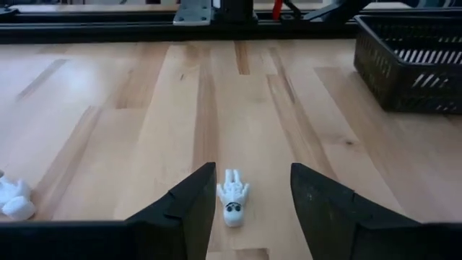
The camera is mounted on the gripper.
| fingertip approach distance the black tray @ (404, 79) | 91 millimetres |
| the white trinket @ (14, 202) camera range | 131 millimetres |
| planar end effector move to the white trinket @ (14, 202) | 134 millimetres left; 27 millimetres down |
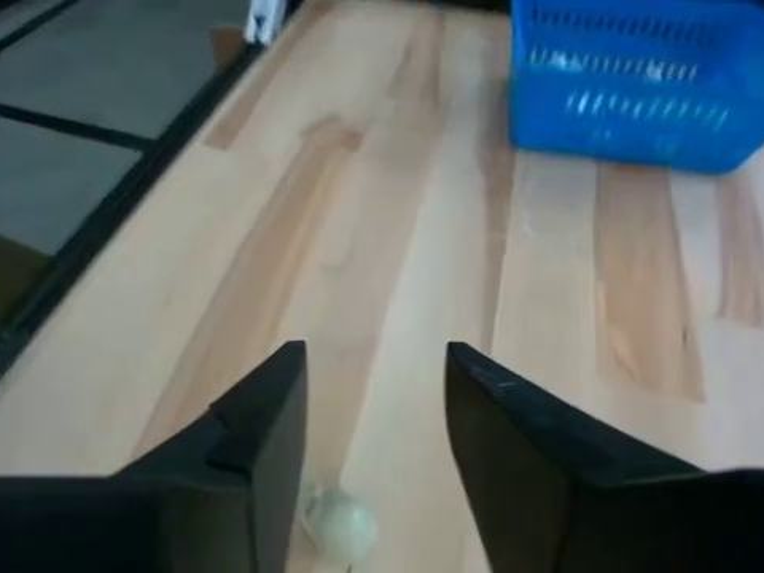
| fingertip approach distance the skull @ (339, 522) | 28 millimetres |
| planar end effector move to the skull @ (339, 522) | 10 millimetres left; 70 millimetres down |
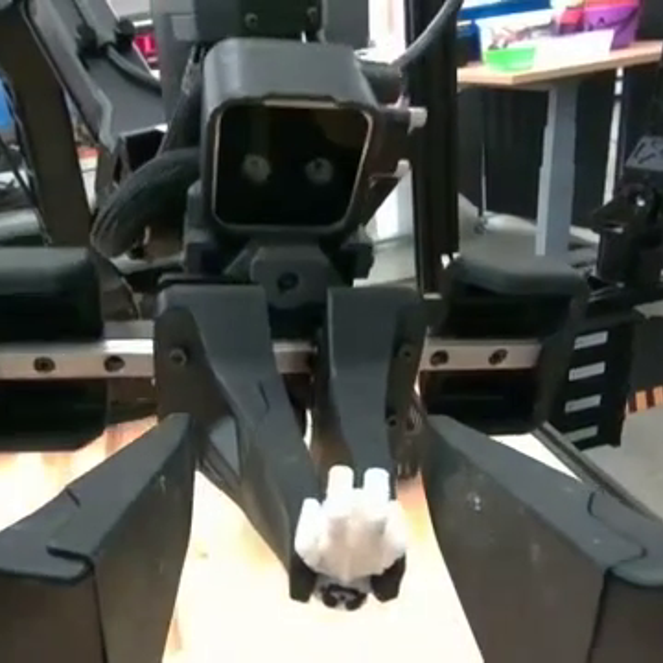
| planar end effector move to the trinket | 7 millimetres right; 15 millimetres down |
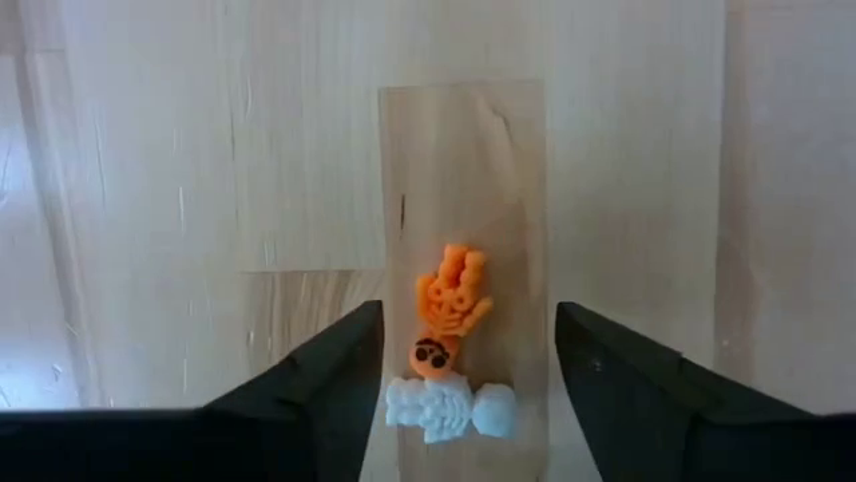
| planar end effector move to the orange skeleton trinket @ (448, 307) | 6 millimetres left; 4 millimetres up |
